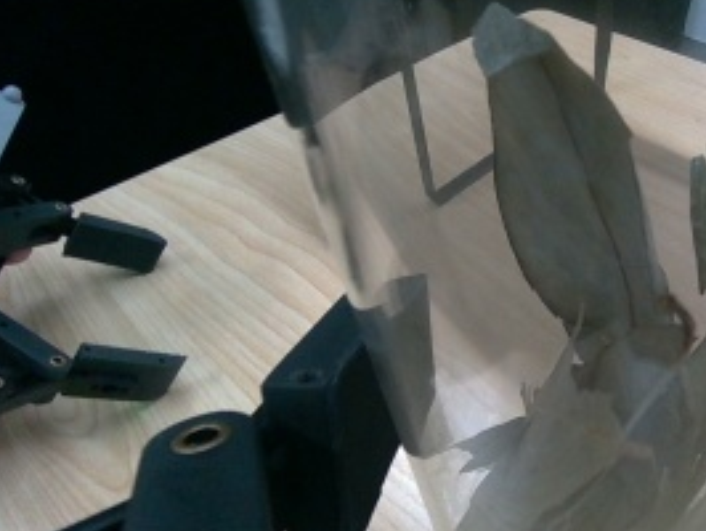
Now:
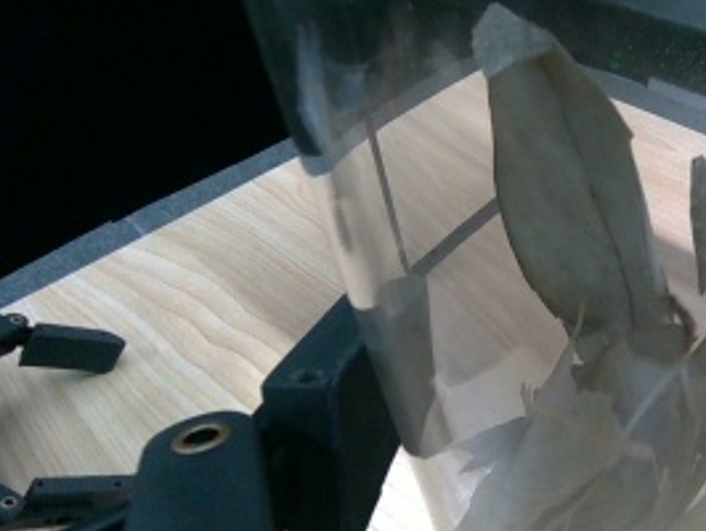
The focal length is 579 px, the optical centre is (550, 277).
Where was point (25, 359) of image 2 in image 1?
[68, 250]
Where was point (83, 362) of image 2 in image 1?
[124, 258]
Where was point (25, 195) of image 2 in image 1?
[60, 160]
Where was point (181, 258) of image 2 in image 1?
[221, 176]
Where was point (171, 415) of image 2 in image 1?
[211, 312]
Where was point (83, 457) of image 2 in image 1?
[125, 346]
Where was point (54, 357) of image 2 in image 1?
[96, 250]
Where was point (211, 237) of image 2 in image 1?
[250, 158]
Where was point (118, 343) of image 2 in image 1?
[159, 242]
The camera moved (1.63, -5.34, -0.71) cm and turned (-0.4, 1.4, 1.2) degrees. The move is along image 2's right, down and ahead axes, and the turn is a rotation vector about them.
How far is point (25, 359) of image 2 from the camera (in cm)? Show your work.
Same point in image 1: (68, 250)
Lens distortion: small
Without the rotation = (68, 250) rotated by (0.4, -1.4, -1.2) degrees = (43, 256)
Disparity in y = 256 - 359 = -103 px
Pixels from centre = 256 - 277 = -21 px
Depth = (focal length * move down - pixels from centre * move ahead) / disparity = (579 * (-5.34) - (-21) * (-0.71)) / (-103) = (-3091.86 - 14.91) / (-103) = -3106.77 / (-103) = 30.2 cm
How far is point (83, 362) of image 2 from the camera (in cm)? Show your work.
Same point in image 1: (124, 258)
Lens distortion: small
Without the rotation = (124, 258) rotated by (0.4, -1.4, -1.2) degrees = (101, 263)
Disparity in y = 263 - 362 = -99 px
Pixels from centre = 263 - 277 = -14 px
Depth = (focal length * move down - pixels from centre * move ahead) / disparity = (579 * (-5.34) - (-14) * (-0.71)) / (-99) = (-3091.86 - 9.94) / (-99) = -3101.8 / (-99) = 31.3 cm
